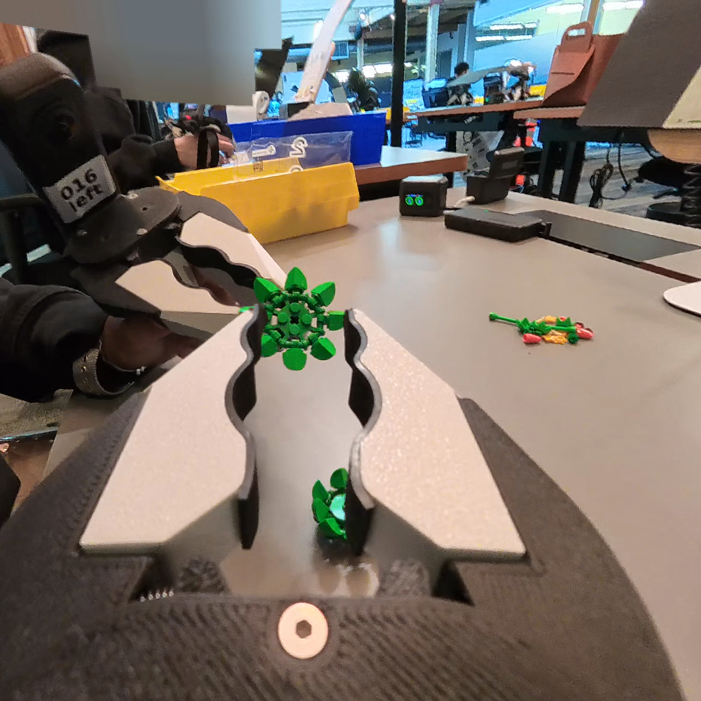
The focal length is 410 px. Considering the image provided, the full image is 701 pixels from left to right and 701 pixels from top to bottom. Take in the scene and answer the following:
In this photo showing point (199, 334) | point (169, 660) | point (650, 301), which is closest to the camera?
point (169, 660)

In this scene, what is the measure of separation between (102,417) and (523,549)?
1.019 ft

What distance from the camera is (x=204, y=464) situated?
7.4 cm

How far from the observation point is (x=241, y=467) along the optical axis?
74mm

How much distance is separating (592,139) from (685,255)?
184.5 centimetres

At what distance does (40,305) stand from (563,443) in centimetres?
39.3

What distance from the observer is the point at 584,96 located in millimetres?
2025

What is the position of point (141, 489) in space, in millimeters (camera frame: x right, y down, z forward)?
(-37, 24, 68)

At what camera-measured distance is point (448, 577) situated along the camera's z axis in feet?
0.216

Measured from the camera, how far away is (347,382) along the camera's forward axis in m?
0.312

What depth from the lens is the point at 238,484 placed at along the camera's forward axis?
7.1cm

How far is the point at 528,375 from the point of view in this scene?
0.314 meters

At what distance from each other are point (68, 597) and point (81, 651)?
0.011m

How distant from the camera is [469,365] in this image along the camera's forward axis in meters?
0.326

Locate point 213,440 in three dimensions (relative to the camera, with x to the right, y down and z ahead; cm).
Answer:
(-2.8, 1.8, 7.9)

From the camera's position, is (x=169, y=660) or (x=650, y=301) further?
(x=650, y=301)

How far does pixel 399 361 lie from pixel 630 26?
19.00 inches

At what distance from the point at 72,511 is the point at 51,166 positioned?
21.5 centimetres

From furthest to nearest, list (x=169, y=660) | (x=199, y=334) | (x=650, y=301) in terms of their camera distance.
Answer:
(x=650, y=301)
(x=199, y=334)
(x=169, y=660)

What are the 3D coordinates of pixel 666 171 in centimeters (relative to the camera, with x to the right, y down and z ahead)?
(134.7, -77.0, 193.1)

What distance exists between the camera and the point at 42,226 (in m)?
0.975

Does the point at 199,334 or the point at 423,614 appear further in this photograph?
the point at 199,334
